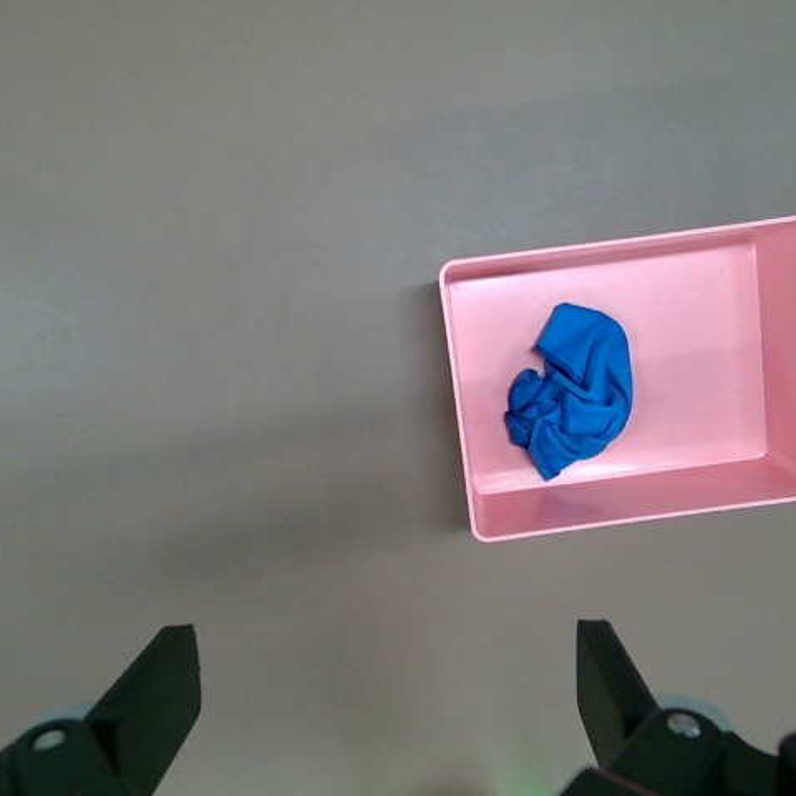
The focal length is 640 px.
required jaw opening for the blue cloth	4.2 inches.
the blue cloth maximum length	6.2 inches.
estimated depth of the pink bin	24.5 inches.
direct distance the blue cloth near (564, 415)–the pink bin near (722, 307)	7.5 inches.
